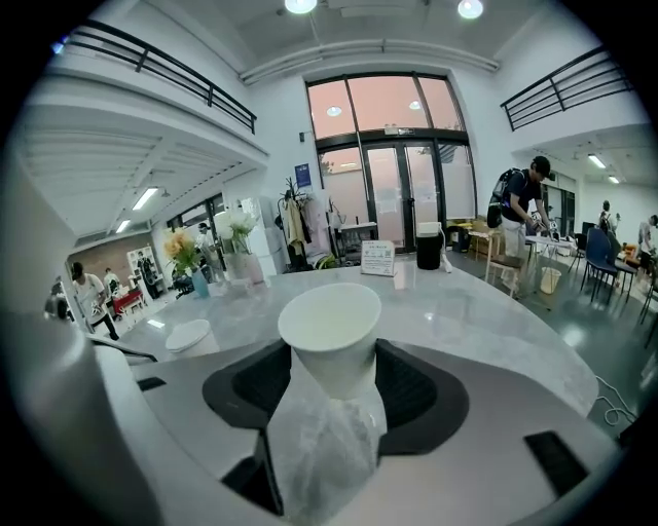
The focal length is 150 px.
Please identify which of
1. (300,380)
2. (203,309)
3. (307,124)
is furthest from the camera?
(307,124)

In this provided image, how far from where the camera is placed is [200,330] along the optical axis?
1.028 feet

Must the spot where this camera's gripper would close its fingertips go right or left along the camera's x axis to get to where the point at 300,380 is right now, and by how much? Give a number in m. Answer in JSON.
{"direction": "left", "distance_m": 0.037}

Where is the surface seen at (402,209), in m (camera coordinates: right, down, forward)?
(1.484, -1.177, 3.028)

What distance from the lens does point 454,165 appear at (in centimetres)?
258.3

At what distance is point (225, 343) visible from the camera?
0.878 ft

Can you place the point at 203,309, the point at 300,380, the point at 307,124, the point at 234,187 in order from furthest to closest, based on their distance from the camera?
the point at 234,187, the point at 307,124, the point at 203,309, the point at 300,380

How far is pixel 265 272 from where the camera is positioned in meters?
3.049

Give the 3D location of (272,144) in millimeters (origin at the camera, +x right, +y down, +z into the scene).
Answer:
(-1272, -2574, 2713)

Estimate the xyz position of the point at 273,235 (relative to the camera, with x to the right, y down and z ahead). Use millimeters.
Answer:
(-1205, -592, 3058)

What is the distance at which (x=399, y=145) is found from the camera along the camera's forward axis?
2648 mm

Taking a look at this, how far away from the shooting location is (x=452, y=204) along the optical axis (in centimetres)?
283.4

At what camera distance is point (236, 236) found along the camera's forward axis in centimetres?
49.7

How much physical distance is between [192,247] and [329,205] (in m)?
2.623

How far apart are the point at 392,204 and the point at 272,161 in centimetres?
269.4

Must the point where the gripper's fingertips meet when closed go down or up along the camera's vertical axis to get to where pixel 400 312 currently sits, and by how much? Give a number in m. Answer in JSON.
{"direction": "down", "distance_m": 0.048}

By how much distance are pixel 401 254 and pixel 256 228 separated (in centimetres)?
309.3

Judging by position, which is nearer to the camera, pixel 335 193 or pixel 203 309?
pixel 203 309

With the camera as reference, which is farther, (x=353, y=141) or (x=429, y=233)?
(x=353, y=141)

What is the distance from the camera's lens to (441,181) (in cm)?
269.6

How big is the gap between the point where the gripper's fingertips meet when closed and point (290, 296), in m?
0.376

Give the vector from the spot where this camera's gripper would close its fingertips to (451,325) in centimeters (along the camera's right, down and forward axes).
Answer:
(22.3, 5.7, 12.3)

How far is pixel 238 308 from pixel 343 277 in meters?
0.357

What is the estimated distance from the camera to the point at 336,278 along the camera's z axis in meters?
0.538

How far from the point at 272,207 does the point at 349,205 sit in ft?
5.347

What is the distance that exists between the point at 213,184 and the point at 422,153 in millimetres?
4914

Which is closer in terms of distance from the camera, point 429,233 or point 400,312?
point 400,312
